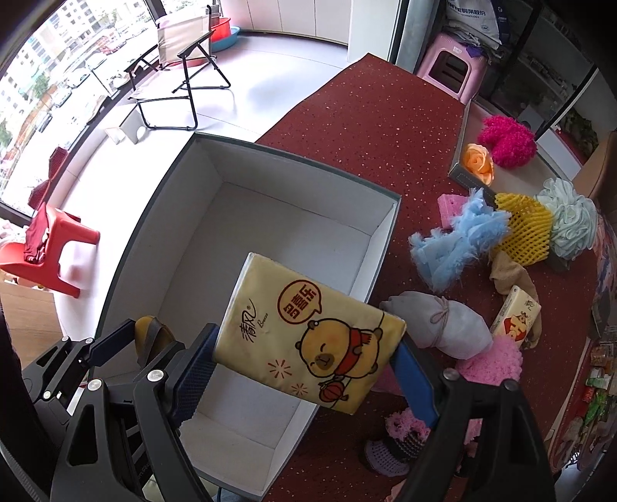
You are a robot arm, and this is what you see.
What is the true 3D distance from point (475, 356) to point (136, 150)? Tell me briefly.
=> ~156.8 cm
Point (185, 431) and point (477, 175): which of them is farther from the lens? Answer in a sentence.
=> Point (477, 175) is deeper.
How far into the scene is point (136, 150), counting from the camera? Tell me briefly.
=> Somewhere near 98.7 cm.
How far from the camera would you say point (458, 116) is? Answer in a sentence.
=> I'd say 29.6 cm.
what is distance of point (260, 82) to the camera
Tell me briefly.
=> Somewhere near 103.1 cm.
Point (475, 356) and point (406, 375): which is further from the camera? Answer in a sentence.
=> Point (475, 356) is the more distant one.
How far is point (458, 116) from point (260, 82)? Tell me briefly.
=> Close to 117.0 cm.
